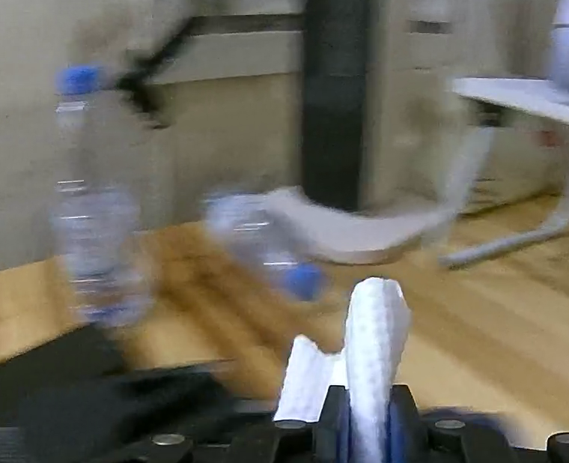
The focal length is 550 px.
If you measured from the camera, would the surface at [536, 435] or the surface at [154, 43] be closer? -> the surface at [536, 435]
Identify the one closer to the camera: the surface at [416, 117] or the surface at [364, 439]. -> the surface at [364, 439]
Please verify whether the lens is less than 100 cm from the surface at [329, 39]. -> yes
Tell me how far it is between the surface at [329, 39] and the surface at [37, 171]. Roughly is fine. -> roughly 38 cm
